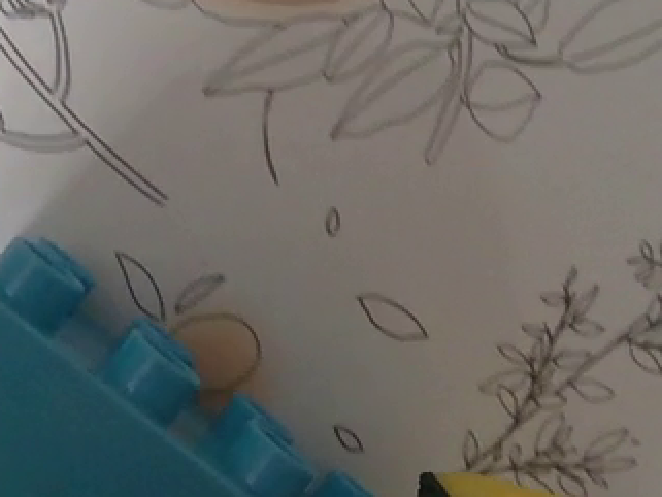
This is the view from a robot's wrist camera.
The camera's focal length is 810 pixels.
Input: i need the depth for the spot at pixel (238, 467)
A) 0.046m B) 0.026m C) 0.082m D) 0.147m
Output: C
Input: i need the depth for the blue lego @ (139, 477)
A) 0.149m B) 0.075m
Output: B
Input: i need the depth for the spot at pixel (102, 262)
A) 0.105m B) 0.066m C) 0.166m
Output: A
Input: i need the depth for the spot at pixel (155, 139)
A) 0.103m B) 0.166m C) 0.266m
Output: A
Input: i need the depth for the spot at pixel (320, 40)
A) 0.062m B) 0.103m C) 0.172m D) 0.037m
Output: B
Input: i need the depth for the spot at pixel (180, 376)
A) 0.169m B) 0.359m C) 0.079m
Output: C
